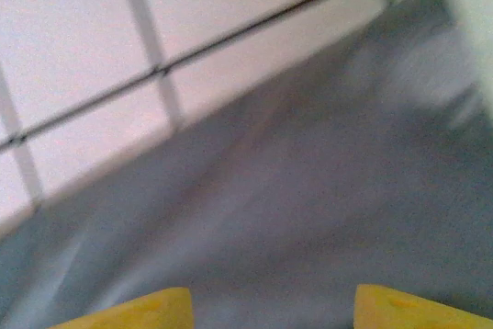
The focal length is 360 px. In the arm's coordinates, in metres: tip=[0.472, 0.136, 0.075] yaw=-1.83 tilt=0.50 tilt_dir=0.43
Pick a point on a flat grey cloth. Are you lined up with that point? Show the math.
Flat grey cloth: at (293, 196)
Spot straight below the gripper: (320, 242)
Offset right in the picture ≈ -0.011 m
Offset up in the picture ≈ 0.019 m
Picture right, in the arm's axes = (cos(yaw), sin(yaw)) = (cos(-1.83), sin(-1.83)) = (-0.256, -0.967)
Picture up, in the arm's axes = (-sin(yaw), cos(yaw)) = (0.967, -0.256)
Move = offset right · picture right + offset up · picture up = -0.011 · (-0.256, -0.967) + 0.019 · (0.967, -0.256) = (0.021, 0.006) m
Target = tip + move = (0.472, 0.136) + (0.021, 0.006) = (0.493, 0.142) m
Length of the move = √(0.021² + 0.006²) = 0.022 m
Lined up (within 0.02 m)? 0.022 ≥ 0.02, so no
